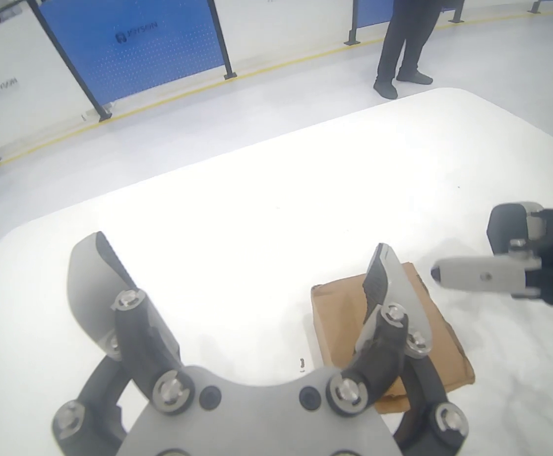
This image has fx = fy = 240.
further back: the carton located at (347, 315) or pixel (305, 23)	pixel (305, 23)
